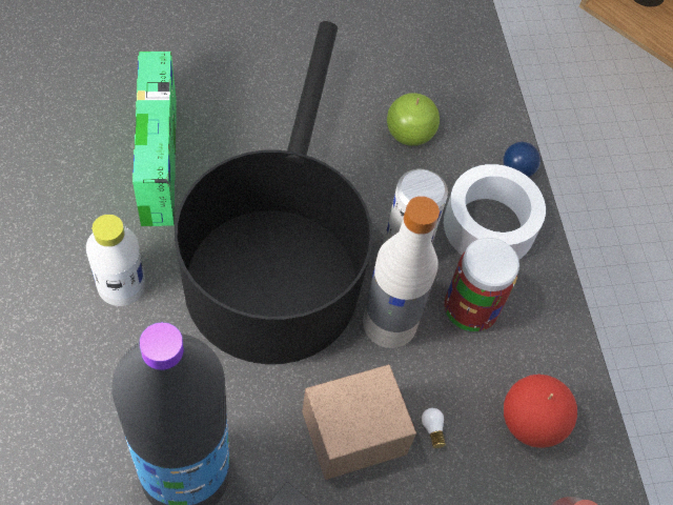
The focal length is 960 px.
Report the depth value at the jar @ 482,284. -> Roughly 969mm.
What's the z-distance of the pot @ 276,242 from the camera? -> Roughly 1092mm.
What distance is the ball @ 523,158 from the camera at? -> Roughly 1134mm.
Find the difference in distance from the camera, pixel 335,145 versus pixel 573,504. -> Roughly 307mm.
